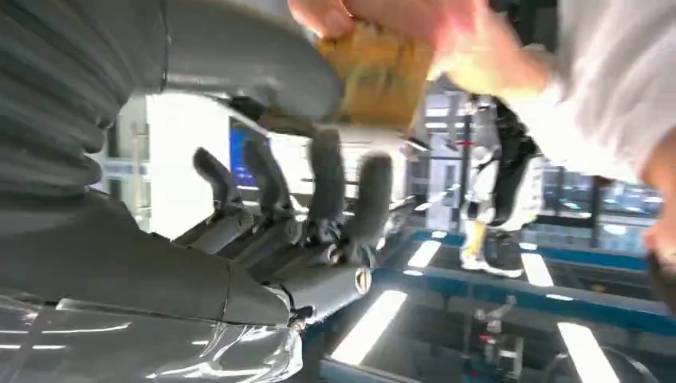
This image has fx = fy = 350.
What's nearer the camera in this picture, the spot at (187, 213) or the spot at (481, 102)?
Looks like the spot at (481, 102).
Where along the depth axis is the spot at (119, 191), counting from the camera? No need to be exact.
Its depth is about 3.1 metres.
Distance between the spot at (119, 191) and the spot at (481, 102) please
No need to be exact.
Straight line: 3.1 metres.
